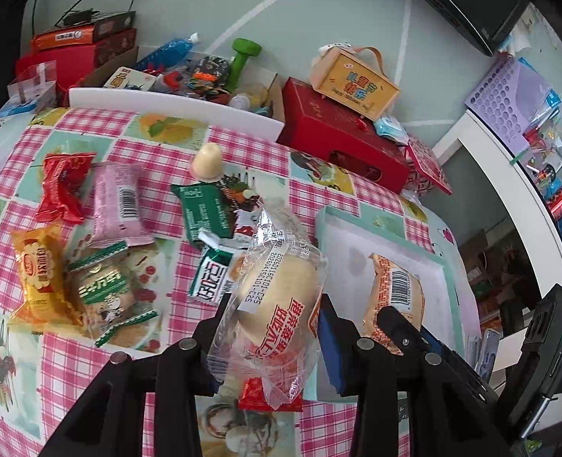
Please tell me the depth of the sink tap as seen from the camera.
This image doesn't seem to have a sink tap in it.

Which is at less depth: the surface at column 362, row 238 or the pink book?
I can't tell, because I don't see any pink book.

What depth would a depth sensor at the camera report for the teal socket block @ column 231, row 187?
I can't answer that: there isn't a teal socket block in the photo.

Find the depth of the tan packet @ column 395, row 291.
170 mm

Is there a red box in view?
Yes

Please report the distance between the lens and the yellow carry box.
482 mm

